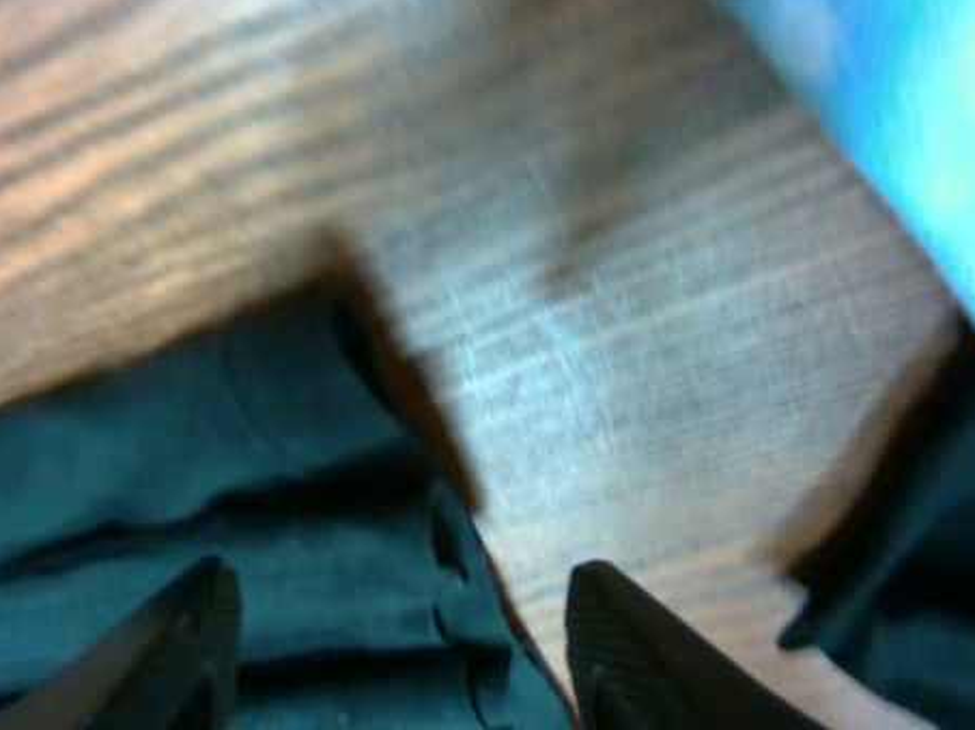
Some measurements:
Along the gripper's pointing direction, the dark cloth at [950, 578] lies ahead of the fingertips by 2.4 centimeters.
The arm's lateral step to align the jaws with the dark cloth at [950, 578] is 9.9 centimeters right.
